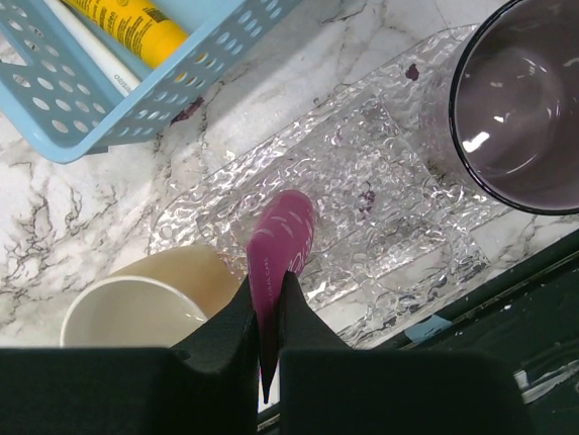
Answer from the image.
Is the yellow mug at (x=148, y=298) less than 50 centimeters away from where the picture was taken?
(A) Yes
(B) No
(A) Yes
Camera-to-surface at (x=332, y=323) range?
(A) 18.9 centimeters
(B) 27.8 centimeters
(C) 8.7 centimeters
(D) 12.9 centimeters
(B) 27.8 centimeters
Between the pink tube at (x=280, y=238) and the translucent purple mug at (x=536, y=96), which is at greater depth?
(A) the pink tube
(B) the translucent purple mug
(B) the translucent purple mug
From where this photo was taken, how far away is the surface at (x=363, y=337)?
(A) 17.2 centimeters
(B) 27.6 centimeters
(B) 27.6 centimeters
